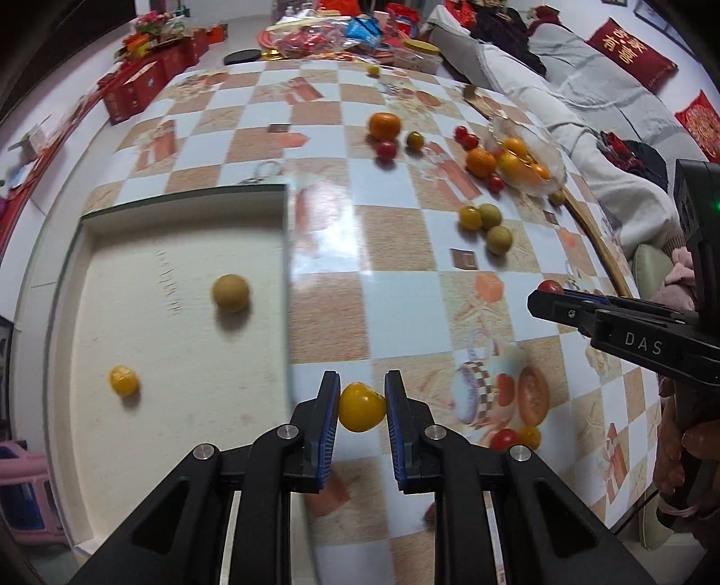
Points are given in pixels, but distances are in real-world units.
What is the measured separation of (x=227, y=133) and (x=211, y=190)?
13.9 cm

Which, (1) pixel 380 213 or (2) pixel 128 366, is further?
(1) pixel 380 213

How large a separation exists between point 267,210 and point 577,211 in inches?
15.64

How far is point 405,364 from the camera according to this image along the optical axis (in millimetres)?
189

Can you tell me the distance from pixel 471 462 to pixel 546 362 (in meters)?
0.201

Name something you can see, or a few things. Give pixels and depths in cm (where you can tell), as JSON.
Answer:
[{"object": "yellow tomato", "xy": [361, 407], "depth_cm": 11.0}, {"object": "greenish-brown round fruit", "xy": [231, 293], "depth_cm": 16.2}, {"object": "tray", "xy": [180, 342], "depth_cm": 16.2}, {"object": "glass bowl", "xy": [531, 158]}, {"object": "checkered table", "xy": [396, 234], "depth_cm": 22.7}]

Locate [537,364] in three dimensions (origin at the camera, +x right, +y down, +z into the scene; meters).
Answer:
(0.154, 0.050, 0.207)

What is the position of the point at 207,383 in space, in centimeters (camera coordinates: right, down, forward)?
(-10.2, 5.0, 15.7)

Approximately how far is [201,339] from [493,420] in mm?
222

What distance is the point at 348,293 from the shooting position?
0.201 metres

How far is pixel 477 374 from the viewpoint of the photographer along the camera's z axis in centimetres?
19.5

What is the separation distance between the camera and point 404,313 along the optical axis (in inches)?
7.98

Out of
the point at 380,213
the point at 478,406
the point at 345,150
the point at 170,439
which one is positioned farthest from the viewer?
the point at 345,150

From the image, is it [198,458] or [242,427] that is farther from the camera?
[242,427]

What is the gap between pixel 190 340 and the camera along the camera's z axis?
0.164 m

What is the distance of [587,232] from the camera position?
0.294m

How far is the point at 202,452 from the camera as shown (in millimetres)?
65

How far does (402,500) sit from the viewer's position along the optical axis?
155mm
